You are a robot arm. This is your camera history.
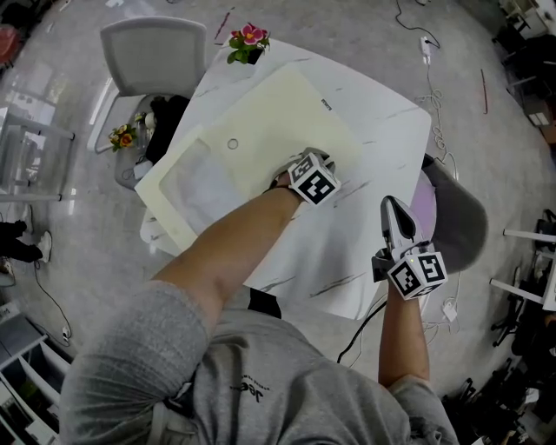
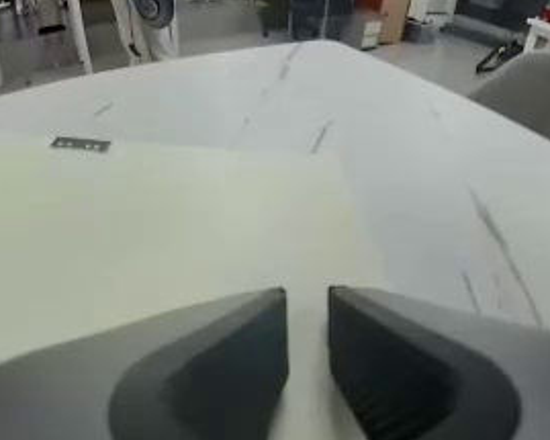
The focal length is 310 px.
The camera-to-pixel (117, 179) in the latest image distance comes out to 0.17 meters.
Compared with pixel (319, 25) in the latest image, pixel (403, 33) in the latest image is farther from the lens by 0.55 meters.
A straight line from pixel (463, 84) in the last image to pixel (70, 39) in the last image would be 3.68 meters long.
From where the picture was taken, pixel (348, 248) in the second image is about 0.15 meters away.
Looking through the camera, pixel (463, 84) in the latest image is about 2.39 meters away.
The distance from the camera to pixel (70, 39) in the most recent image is 2.15 meters.
